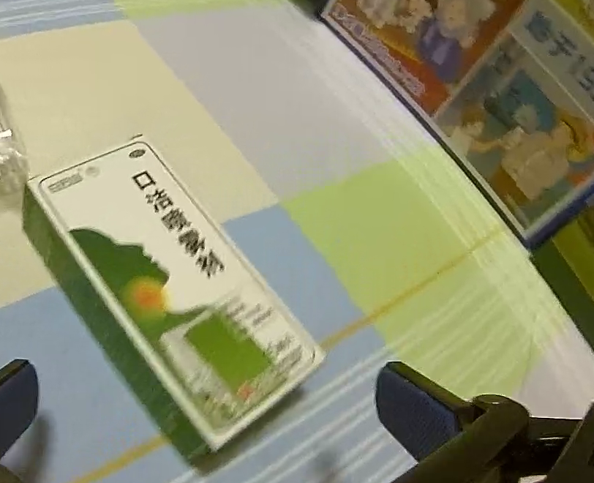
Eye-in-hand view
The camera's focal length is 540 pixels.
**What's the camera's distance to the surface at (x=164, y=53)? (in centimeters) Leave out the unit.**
28.8

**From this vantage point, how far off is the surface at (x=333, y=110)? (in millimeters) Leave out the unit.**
325

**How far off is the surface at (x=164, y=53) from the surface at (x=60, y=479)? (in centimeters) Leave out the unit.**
22.7

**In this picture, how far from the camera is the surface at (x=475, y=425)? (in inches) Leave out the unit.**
3.4

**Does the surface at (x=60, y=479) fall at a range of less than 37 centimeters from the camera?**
yep

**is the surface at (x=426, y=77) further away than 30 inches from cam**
nope

